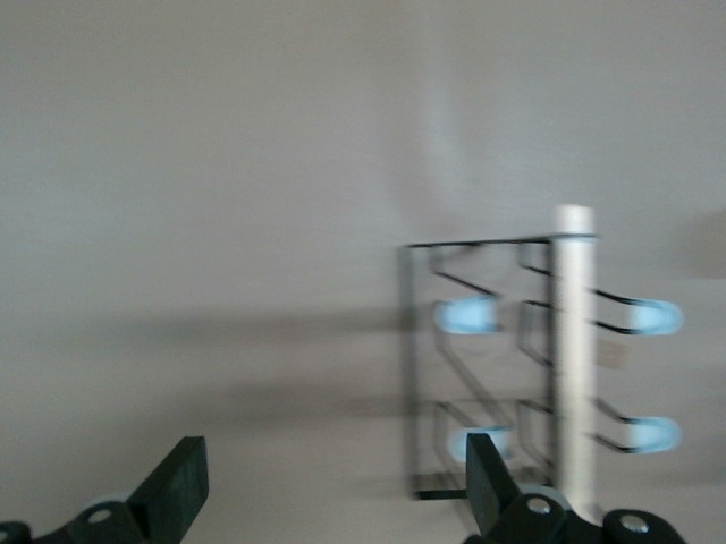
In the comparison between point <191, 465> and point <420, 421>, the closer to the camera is point <191, 465>.
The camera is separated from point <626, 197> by 0.389 m.
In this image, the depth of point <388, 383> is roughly 0.394 m.
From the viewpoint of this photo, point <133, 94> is 0.376 m away.
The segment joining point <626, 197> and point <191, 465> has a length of 0.404 m.
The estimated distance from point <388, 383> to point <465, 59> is 0.293 m.
